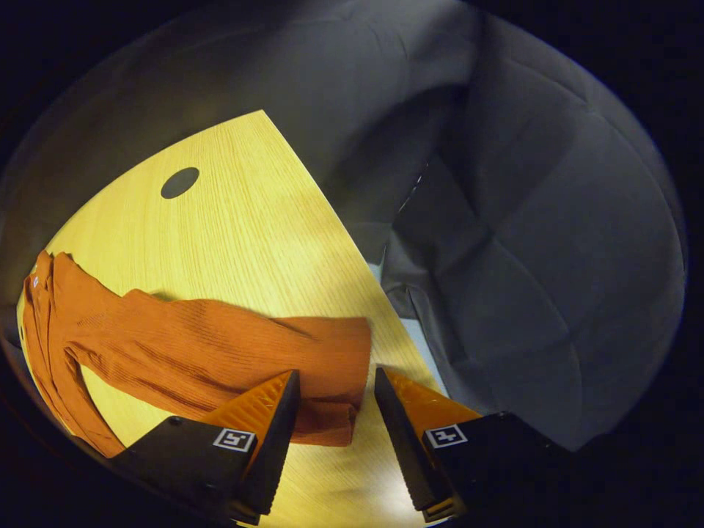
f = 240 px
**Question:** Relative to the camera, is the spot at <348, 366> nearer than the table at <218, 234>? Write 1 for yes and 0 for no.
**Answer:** 1

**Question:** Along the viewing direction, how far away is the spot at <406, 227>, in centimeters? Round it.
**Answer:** 71 centimeters

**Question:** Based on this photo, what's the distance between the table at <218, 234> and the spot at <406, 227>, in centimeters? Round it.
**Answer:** 60 centimeters

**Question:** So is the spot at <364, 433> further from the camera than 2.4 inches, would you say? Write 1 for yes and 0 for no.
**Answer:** 1

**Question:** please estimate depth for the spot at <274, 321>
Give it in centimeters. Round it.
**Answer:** 15 centimeters

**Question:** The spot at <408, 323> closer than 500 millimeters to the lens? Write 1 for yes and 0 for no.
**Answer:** 0

